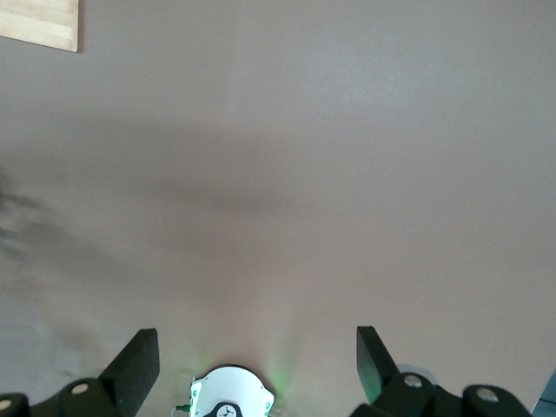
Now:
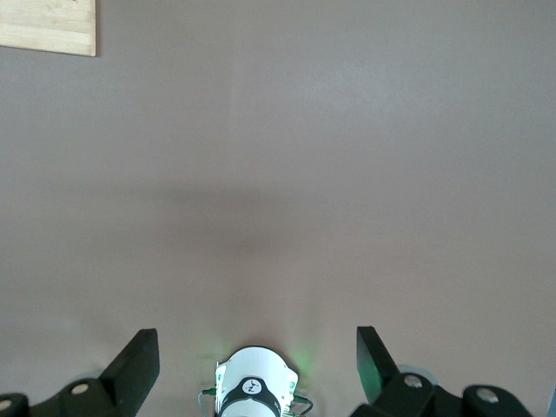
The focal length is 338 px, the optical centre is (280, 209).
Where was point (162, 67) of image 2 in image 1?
[151, 72]
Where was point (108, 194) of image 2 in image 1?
[86, 201]
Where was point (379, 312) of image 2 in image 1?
hidden
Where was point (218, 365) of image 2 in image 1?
[194, 380]
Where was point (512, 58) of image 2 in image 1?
[531, 100]
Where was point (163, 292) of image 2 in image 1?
[141, 305]
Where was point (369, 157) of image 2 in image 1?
[368, 189]
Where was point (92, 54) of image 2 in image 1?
[73, 49]
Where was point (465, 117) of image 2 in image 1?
[473, 157]
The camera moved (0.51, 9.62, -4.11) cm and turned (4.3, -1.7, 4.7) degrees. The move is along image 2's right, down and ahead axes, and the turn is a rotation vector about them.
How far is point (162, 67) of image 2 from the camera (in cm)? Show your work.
Match in image 1: (151, 72)
Lens distortion: small
Without the rotation = (151, 72) rotated by (-4.3, 1.7, -4.7) degrees = (156, 112)
Shift in y = 112 - 67 = 45 px
Pixels from centre = 112 - 209 = -97 px
Depth = (focal length × move down - pixels from centre × move ahead) / shift = (338 × 9.62 - (-97) × (-4.11)) / 45 = (3251.56 - 398.67) / 45 = 2852.89 / 45 = 63.4 cm
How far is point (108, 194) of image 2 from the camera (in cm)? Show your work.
Match in image 1: (86, 201)
Lens distortion: small
Without the rotation = (86, 201) rotated by (-4.3, 1.7, -4.7) degrees = (100, 242)
Shift in y = 242 - 194 = 48 px
Pixels from centre = 242 - 209 = 33 px
Depth = (focal length × move down - pixels from centre × move ahead) / shift = (338 × 9.62 - 33 × (-4.11)) / 48 = (3251.56 - (-135.63)) / 48 = 3387.19 / 48 = 70.6 cm
